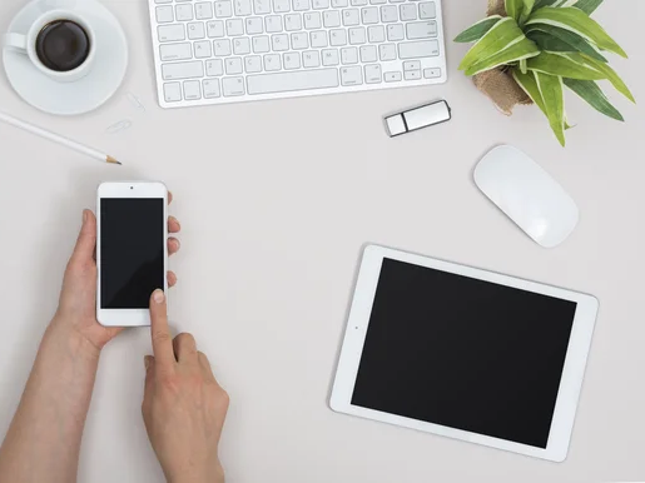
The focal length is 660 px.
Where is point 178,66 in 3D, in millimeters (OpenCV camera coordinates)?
(-191, -231, 873)

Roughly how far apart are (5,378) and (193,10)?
55cm

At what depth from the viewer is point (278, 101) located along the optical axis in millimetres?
893

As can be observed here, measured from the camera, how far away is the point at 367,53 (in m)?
0.89

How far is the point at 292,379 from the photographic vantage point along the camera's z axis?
890 mm

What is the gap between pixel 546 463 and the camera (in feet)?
2.96

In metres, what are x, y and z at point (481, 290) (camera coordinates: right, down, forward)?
(0.21, 0.07, 0.90)

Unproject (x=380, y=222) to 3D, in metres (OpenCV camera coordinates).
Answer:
(0.08, -0.03, 0.90)

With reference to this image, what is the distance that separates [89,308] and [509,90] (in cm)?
61

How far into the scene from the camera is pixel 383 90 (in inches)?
35.4

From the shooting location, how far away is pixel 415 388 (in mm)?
885

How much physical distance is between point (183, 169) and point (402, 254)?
32cm

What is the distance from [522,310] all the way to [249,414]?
39 cm

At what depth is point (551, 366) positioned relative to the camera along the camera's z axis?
0.90m

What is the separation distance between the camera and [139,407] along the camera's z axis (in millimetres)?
877

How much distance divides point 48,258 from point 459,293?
21.7 inches

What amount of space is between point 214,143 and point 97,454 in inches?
17.5

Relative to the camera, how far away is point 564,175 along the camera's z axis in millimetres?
916
